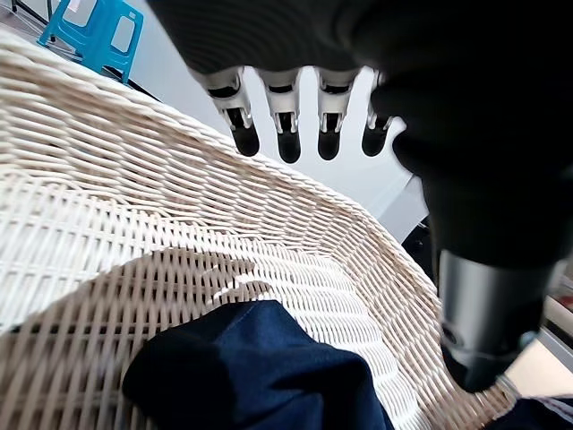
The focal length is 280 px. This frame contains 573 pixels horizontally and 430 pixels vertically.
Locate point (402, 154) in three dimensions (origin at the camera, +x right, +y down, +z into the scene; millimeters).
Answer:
(24, -17, 63)

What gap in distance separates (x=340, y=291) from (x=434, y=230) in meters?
0.215

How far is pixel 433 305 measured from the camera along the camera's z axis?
0.830 feet

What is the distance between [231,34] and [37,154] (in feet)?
0.471

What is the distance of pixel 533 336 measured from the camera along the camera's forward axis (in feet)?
0.231

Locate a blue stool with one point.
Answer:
(99, 31)

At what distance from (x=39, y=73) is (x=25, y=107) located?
1.8 cm

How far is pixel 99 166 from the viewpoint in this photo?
0.167m

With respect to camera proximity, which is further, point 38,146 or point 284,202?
point 284,202

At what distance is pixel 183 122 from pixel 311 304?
166mm

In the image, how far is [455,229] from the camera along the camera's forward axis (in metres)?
0.061

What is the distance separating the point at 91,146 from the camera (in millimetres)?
160

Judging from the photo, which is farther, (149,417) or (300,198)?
(300,198)

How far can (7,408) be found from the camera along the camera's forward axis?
0.281ft

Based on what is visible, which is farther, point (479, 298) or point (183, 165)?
point (183, 165)

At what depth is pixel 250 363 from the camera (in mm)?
110

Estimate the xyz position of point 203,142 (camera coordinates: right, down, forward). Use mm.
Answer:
(-60, -58, 187)

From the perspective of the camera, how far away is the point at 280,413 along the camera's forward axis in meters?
0.104
